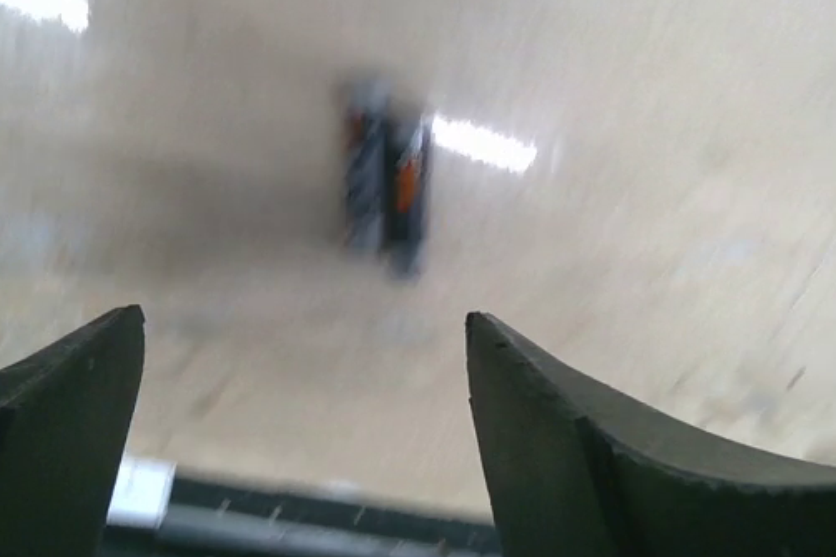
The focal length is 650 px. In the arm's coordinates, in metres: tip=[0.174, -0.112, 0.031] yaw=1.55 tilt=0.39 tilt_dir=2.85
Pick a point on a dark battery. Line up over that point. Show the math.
Dark battery: pixel (406, 125)
Spot straight below the gripper: (296, 270)
Error right in the image ≈ 0.027 m
Error up in the image ≈ 0.039 m
Image right, in the arm's axes = (cos(yaw), sin(yaw)) = (cos(1.55), sin(1.55)) = (0.021, 1.000)
Image up, in the arm's axes = (-sin(yaw), cos(yaw)) = (-1.000, 0.021)
Move = error right * image right + error up * image up = 0.027 * (0.021, 1.000) + 0.039 * (-1.000, 0.021) = (-0.038, 0.028) m
New position = tip + move = (0.174, -0.112) + (-0.038, 0.028) = (0.136, -0.084) m
Length of the move = sqrt((-0.038)^2 + 0.028^2) = 0.047 m
Already lined up (within 0.02 m)? 0.047 >= 0.02, so no
